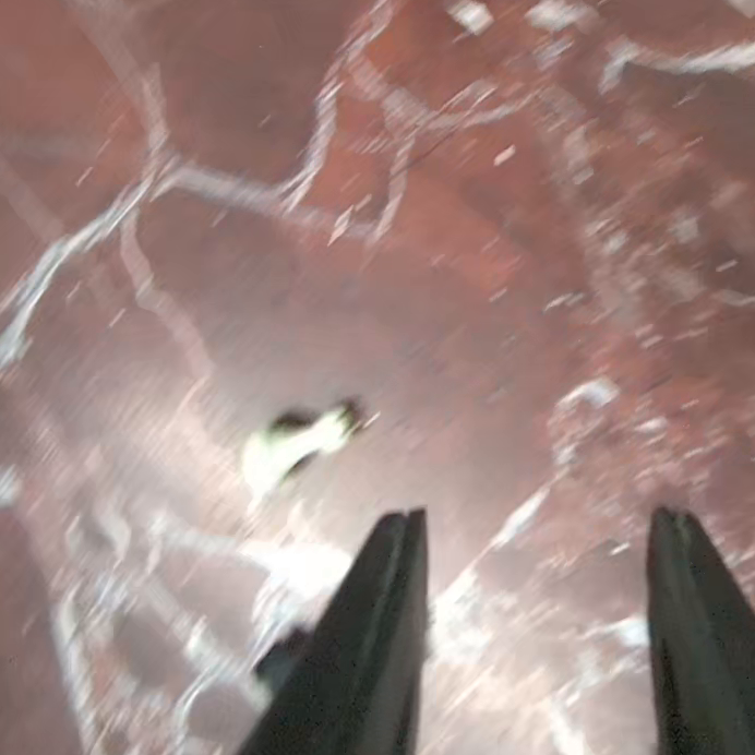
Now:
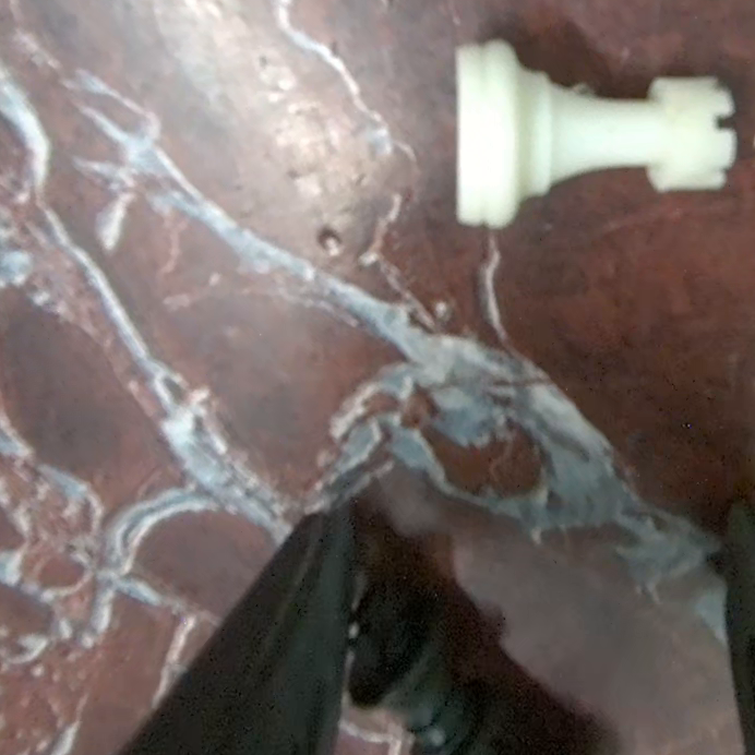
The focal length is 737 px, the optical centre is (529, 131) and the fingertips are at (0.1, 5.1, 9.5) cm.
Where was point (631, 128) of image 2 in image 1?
[308, 439]
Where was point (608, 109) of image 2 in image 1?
[300, 436]
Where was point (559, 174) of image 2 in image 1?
[289, 464]
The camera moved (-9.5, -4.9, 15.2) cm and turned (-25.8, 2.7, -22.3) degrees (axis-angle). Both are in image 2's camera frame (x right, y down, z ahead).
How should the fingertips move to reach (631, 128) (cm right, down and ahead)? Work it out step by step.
Match in image 1: (308, 439)
Lens distortion: small
With the camera's turn undone = (308, 439) rotated by (25.8, -2.7, 22.3) degrees = (248, -7)
Parallax in x = 248 - 631 = -383 px
Pixels from centre = 248 - 529 = -281 px
Depth = (focal length * move right - pixels from centre * move ahead) / parallax = (737 * (-9.5) - (-281) * 15.2) / (-383) = (-7001.5 - (-4271.2)) / (-383) = -2730.3 / (-383) = 7.1 cm
Right of the camera = (x - centre x) * depth / focal length = (631 - 529) * 7.1 / 737 = 1.0 cm
Down from the camera = (y - centre y) * depth / focal length = (128 - 131) * 7.1 / 737 = 0.0 cm
From the fingertips = (right, down, depth) - fingertips = (1.0, 0.0, 7.1) - (0.1, 5.1, 9.5) = (0.9, -5.1, -2.4) cm
Between the fingers? no
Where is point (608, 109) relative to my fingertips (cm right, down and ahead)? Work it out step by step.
Match in image 1: (300, 436)
Lens distortion: small
With the camera's turn undone = (300, 436) rotated by (25.8, -2.7, 22.3) degrees = (241, -12)
Parallax in x = 241 - 608 = -367 px
Pixels from centre = 241 - 529 = -288 px
Depth = (focal length * move right - pixels from centre * move ahead) / parallax = (737 * (-9.5) - (-288) * 15.2) / (-367) = (-7001.5 - (-4377.6)) / (-367) = -2623.9 / (-367) = 7.1 cm
Right of the camera = (x - centre x) * depth / focal length = (608 - 529) * 7.1 / 737 = 0.8 cm
Down from the camera = (y - centre y) * depth / focal length = (109 - 131) * 7.1 / 737 = -0.2 cm
From the fingertips = (right, down, depth) - fingertips = (0.8, -0.2, 7.1) - (0.1, 5.1, 9.5) = (0.7, -5.3, -2.4) cm
Between the fingers? no
